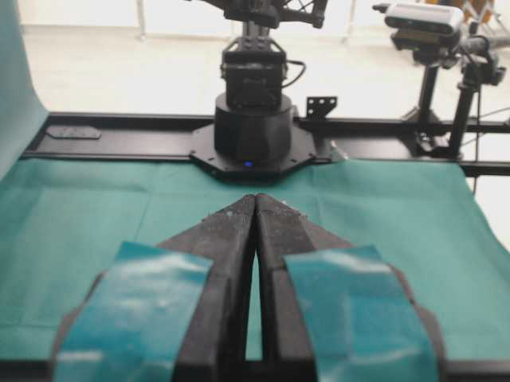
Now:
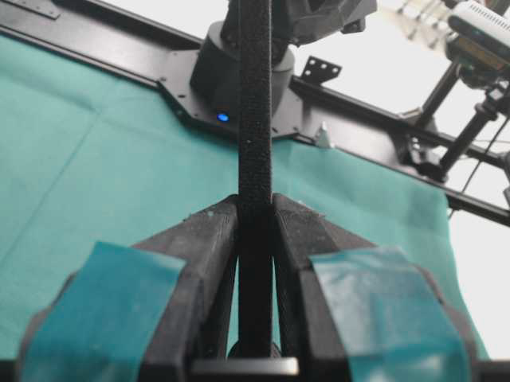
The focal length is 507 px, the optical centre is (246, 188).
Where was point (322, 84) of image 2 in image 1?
[326, 117]
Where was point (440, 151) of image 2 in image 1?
[447, 135]
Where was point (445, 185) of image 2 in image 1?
[462, 159]
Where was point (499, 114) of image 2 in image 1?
[482, 85]
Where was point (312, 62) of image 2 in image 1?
[311, 101]
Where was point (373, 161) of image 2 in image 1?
[387, 160]
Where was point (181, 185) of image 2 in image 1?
hidden
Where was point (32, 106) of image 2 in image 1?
[100, 201]
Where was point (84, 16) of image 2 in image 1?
[119, 128]
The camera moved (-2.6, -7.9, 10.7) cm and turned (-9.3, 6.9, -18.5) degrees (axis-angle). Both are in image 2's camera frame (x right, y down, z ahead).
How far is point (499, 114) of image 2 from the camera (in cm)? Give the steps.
Same point in image 1: (482, 85)
Lens distortion: small
Without the rotation = (482, 85) rotated by (9.3, -6.9, 18.5) degrees = (451, 76)
Disparity in x = 451 - 499 = -48 px
Pixels from centre = 451 - 246 = 205 px
Depth = (focal length * move right - pixels from centre * move ahead) / disparity = (507 * (-2.6) - 205 * 10.7) / (-48) = (-1318.2 - 2193.5) / (-48) = -3511.7 / (-48) = 73.2 cm
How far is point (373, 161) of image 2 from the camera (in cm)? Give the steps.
Same point in image 1: (387, 160)
Lens distortion: small
Without the rotation = (387, 160) rotated by (9.3, -6.9, 18.5) degrees = (340, 116)
Disparity in y = 116 - 161 = -45 px
Pixels from centre = 116 - 188 = -72 px
Depth = (focal length * move down - pixels from centre * move ahead) / disparity = (507 * (-7.9) - (-72) * 10.7) / (-45) = (-4005.3 - (-770.4)) / (-45) = -3234.9 / (-45) = 71.9 cm
